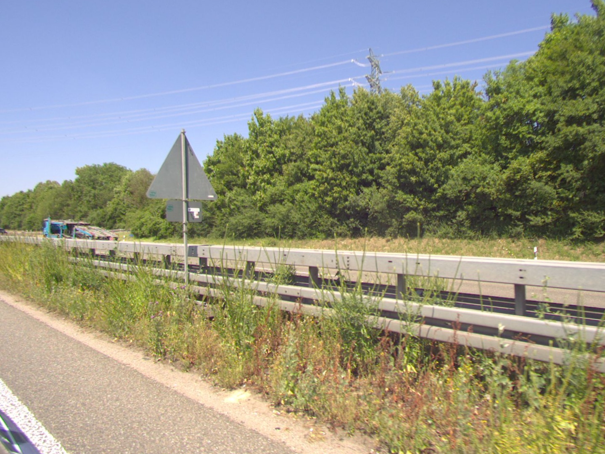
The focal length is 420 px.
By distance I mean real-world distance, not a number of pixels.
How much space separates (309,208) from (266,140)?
10604 mm

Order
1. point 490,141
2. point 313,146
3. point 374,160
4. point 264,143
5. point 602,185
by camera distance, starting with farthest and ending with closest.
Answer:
1. point 264,143
2. point 313,146
3. point 374,160
4. point 490,141
5. point 602,185

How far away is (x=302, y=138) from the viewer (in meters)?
40.0

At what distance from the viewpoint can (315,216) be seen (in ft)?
120

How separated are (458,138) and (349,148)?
865cm

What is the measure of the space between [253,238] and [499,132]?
2562 cm

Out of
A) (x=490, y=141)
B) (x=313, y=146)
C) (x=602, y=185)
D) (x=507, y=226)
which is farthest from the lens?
(x=313, y=146)

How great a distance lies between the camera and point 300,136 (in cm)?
4140

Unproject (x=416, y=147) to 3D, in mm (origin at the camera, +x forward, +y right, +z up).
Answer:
(30117, 8377, 5668)

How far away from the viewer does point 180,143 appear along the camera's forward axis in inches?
267

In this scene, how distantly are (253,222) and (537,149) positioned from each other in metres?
26.3

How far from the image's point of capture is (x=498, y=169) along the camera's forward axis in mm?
25333

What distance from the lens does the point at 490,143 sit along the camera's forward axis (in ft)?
94.4

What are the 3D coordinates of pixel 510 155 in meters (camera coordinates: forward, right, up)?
(25.27, 13.06, 4.37)

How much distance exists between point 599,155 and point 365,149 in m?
18.4

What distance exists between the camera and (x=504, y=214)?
25142mm

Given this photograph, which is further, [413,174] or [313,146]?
[313,146]

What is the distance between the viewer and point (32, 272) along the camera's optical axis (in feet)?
33.9

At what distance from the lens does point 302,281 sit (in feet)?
40.6

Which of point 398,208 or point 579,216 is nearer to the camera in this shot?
point 579,216

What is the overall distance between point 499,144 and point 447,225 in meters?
6.18

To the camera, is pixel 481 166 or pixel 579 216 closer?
pixel 579 216

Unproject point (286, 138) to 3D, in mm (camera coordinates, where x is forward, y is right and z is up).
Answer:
(42020, -1579, 8583)
